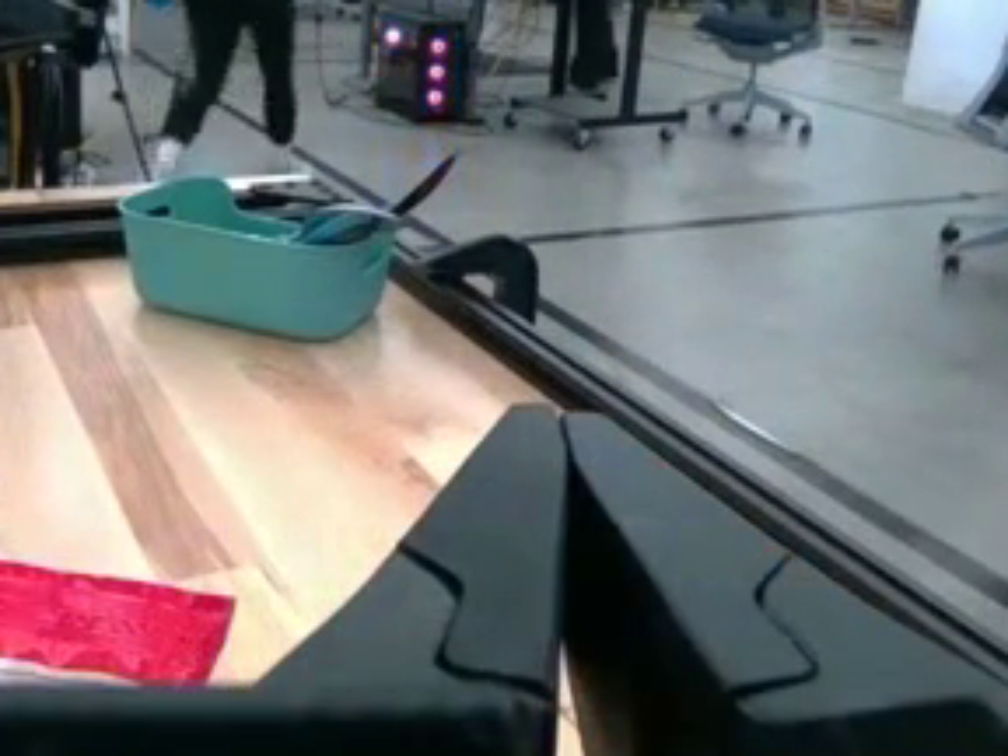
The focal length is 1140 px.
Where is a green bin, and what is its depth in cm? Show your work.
Position in the image: (218, 264)
Opposite edges: (125, 229), (384, 289)
Span in pixels = √((384 − 125)² + (289 − 229)²) = 266 px
True span ≈ 15.4 cm
Depth = focal length × true span / span in pixels = 1140 × 15.4 / 266 = 66.0 cm
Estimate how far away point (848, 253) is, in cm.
405.2
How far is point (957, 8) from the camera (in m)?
5.211
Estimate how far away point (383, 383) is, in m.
0.601
